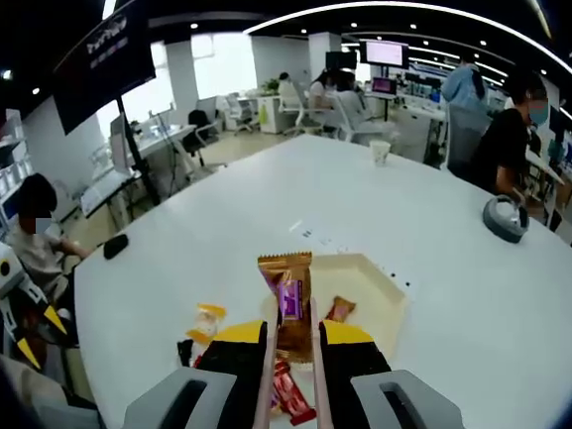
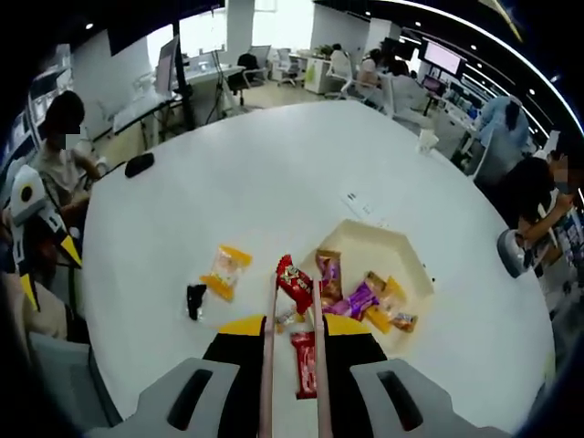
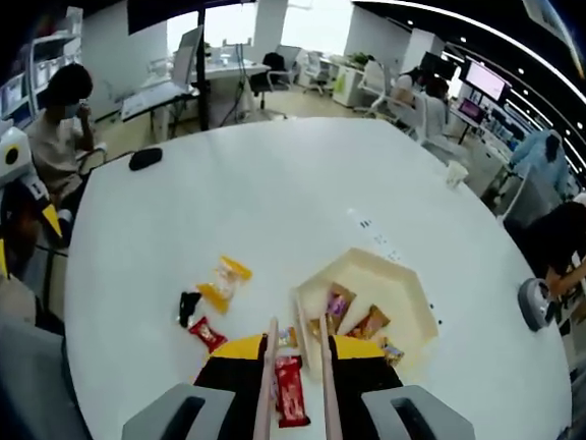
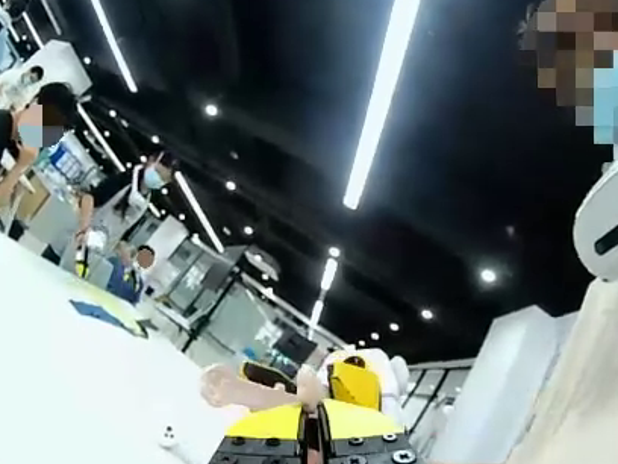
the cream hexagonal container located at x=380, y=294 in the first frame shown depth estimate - 0.301 m
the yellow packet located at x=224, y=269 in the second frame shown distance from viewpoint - 0.245 m
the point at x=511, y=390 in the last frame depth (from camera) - 1.969 m
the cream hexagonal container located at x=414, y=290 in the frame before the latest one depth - 0.284 m
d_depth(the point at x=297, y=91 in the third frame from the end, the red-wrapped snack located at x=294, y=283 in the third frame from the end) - 2.951 m
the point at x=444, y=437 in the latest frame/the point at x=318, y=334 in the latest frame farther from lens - the point at x=318, y=334 in the latest frame
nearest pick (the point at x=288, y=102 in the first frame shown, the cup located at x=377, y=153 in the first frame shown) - the cup located at x=377, y=153 in the first frame shown
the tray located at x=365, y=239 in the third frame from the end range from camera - 0.303 m
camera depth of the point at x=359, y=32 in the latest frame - 1.818 m
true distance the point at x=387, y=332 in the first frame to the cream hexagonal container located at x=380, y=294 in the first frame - 0.070 m
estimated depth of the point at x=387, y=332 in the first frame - 0.243 m
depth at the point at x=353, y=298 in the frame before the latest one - 0.277 m
